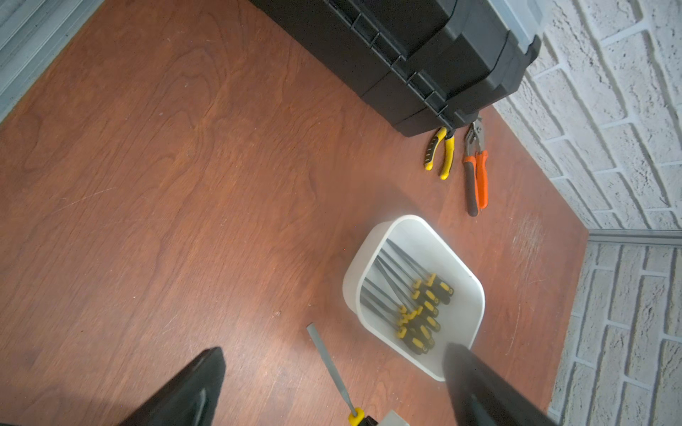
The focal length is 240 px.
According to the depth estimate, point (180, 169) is 10.9 inches from the camera.
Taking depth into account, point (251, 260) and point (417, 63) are 11.8 inches apart.
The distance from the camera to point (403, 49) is 10.6 inches.
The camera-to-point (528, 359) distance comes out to 23.2 inches.
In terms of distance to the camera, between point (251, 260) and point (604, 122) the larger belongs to point (604, 122).
